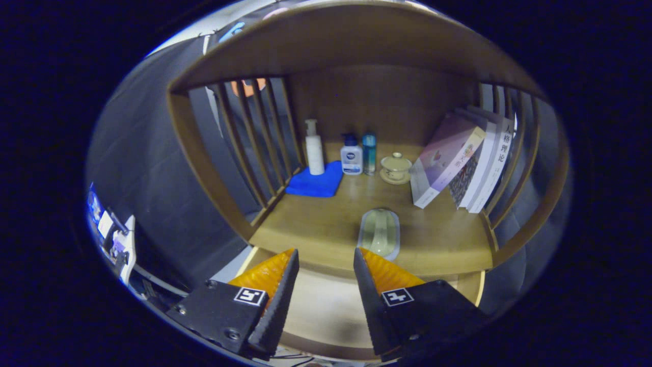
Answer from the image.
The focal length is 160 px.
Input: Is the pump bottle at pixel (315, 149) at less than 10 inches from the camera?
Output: No
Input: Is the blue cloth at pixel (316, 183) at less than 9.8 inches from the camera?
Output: No
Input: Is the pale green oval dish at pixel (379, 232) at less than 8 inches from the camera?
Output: No
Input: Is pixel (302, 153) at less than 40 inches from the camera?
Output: Yes
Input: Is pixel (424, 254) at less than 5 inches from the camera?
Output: No
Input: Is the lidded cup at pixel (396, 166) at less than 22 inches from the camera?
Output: Yes
